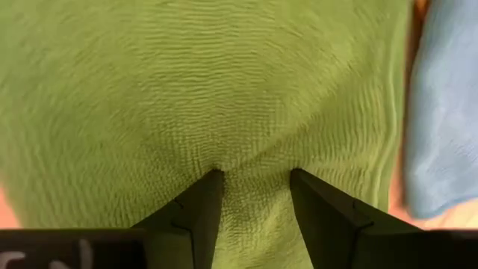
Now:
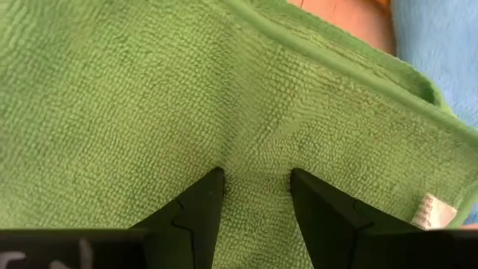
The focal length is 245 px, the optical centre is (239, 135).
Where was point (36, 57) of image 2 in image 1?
out of view
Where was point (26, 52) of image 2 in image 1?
out of view
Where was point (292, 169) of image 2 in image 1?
on the gripper
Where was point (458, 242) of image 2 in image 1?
on the gripper
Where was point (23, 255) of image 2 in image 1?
on the gripper
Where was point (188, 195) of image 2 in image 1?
on the gripper
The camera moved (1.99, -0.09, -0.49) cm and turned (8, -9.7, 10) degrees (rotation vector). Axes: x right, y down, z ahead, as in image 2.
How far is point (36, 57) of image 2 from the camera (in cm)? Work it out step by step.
Same point in image 1: out of view, so can't triangulate
Depth by eye ≈ 9.2 cm
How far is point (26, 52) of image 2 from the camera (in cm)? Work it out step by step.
Same point in image 1: out of view, so can't triangulate
Depth by eye ≈ 9.1 cm
